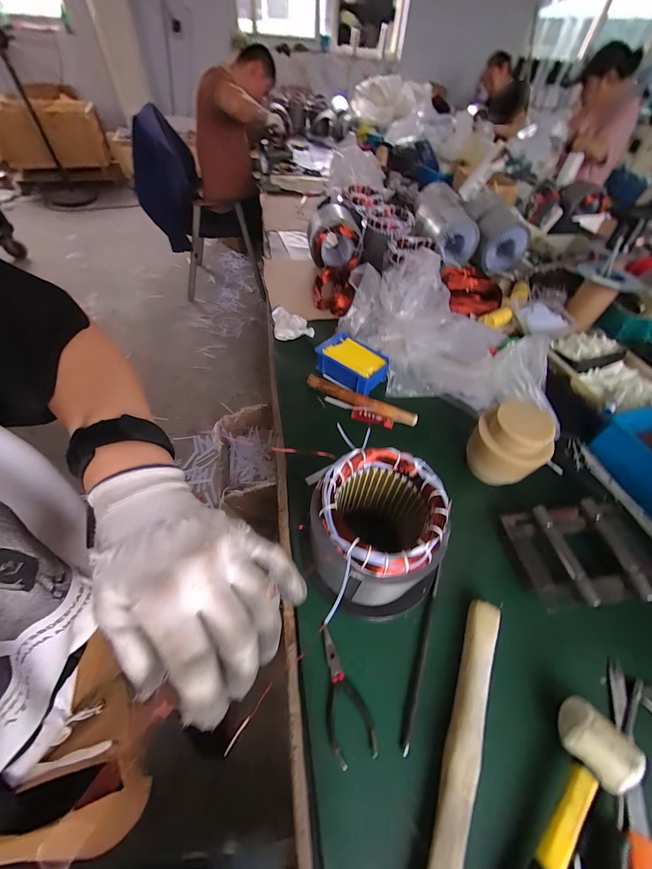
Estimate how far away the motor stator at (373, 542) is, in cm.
39.5
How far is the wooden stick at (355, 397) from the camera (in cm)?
64.6
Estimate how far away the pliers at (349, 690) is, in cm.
36.3
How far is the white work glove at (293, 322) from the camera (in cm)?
77.4
